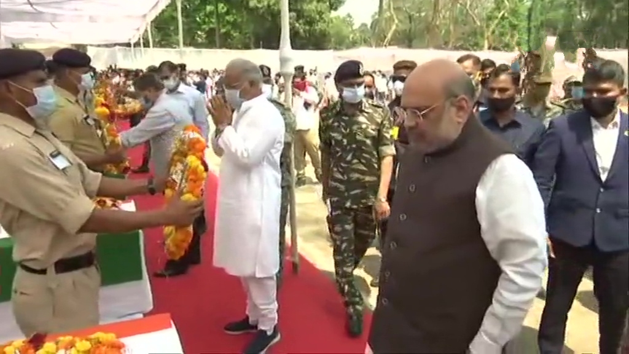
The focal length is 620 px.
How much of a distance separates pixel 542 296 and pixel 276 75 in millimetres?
3640

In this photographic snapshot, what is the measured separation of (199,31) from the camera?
922 cm

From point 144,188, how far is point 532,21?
1555mm

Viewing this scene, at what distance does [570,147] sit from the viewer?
190cm

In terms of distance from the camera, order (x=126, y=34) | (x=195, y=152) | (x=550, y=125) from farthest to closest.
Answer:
(x=126, y=34), (x=195, y=152), (x=550, y=125)

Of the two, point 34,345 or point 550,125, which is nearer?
point 34,345

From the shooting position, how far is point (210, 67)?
13.9m

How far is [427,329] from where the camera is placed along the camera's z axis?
157 centimetres

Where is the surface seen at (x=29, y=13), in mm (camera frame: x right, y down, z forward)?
(-3090, -1770, 6746)

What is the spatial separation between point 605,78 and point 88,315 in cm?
183

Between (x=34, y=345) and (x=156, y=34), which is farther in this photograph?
(x=156, y=34)

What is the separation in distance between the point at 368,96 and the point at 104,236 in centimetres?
169

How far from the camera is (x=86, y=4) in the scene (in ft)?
21.1

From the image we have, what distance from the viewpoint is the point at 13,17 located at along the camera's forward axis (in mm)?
7020

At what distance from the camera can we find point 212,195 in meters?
6.11

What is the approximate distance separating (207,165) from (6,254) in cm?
106

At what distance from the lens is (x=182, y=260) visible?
4512mm

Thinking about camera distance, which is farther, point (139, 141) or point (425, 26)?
point (139, 141)

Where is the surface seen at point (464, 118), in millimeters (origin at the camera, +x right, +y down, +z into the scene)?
(360, -139, 1491)

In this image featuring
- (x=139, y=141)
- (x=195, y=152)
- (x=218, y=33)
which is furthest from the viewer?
(x=218, y=33)

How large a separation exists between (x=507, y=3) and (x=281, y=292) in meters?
2.43

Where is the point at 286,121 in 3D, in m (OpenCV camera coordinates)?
(-0.16, -0.32, 3.58)

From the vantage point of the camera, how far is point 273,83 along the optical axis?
5.80 meters
